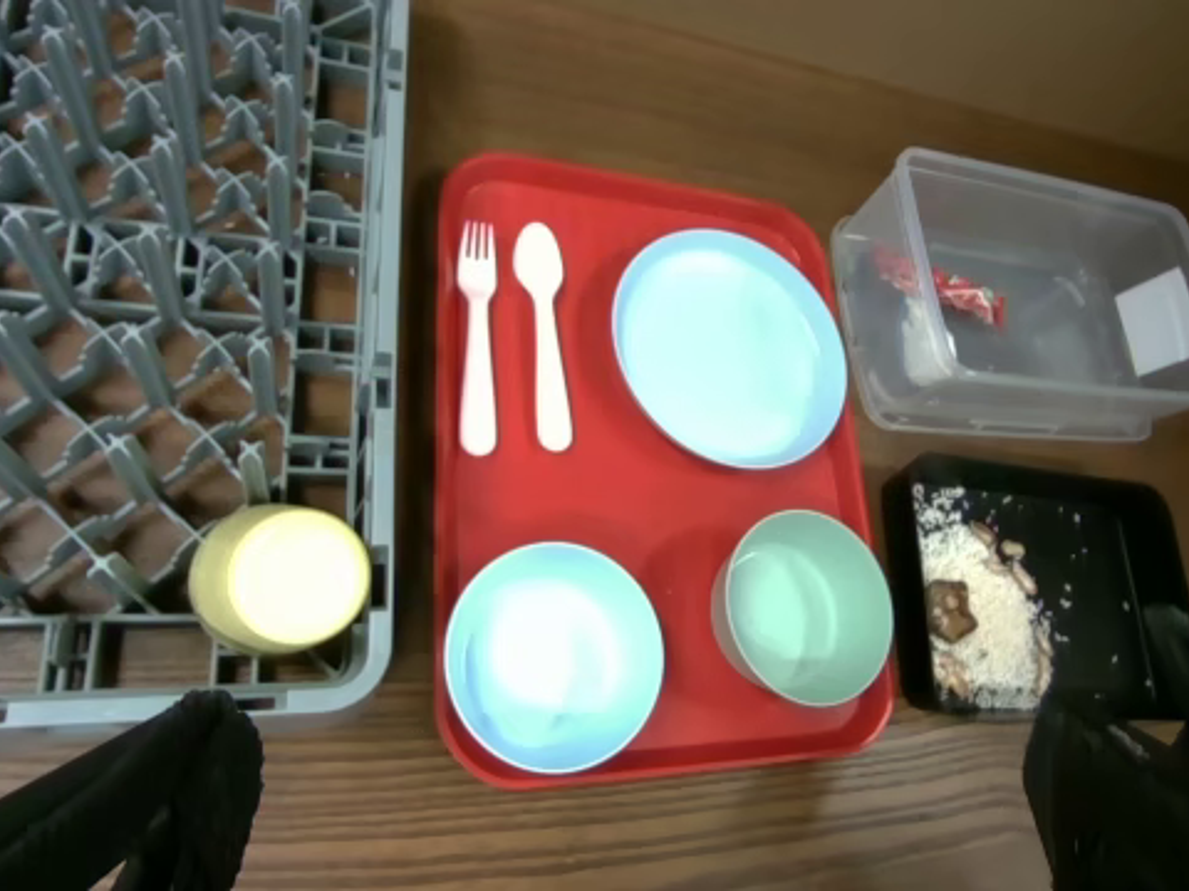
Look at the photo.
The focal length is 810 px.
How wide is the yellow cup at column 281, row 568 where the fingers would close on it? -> 7.3 cm
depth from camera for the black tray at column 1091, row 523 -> 66.0 cm
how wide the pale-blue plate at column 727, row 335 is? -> 18.4 cm
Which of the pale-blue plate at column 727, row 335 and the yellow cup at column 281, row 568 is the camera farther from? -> the pale-blue plate
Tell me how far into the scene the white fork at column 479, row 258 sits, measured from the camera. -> 52.3 cm
